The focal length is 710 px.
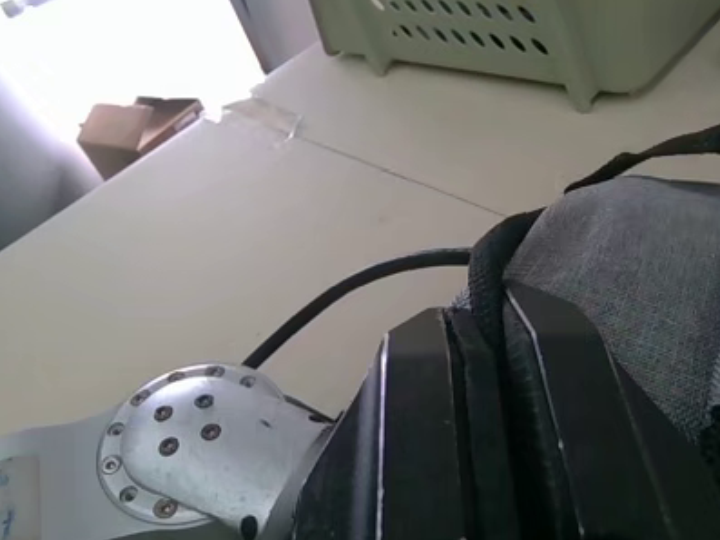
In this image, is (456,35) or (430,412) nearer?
(430,412)

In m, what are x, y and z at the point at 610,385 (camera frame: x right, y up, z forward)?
(0.025, -0.011, 0.069)

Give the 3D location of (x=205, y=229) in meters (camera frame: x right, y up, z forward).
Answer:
(-0.108, 0.029, 0.515)

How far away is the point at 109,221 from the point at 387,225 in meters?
0.250

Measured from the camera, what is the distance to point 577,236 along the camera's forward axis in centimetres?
12.3

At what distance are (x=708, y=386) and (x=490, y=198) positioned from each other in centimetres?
33.7

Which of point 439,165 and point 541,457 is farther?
point 439,165

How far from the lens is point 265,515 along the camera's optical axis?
18.2 centimetres

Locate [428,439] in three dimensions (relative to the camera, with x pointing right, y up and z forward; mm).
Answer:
(6, -15, 64)

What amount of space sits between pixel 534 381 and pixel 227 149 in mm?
555

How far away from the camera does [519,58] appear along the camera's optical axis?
490 mm

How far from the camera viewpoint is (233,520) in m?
0.185

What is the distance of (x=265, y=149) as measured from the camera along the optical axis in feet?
1.888

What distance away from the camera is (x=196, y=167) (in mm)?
595

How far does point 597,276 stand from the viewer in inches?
4.50

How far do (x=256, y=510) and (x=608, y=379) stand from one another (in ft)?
0.441

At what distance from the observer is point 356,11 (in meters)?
0.576

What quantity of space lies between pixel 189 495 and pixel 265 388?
0.135 ft

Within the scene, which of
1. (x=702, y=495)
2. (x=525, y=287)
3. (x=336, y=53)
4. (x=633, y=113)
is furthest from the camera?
(x=336, y=53)

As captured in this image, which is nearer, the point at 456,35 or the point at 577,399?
the point at 577,399

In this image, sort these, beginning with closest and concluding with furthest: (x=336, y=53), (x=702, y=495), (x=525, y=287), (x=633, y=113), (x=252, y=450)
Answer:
(x=702, y=495) → (x=525, y=287) → (x=252, y=450) → (x=633, y=113) → (x=336, y=53)

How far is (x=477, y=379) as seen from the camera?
7.5 centimetres

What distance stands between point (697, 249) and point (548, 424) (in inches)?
2.67
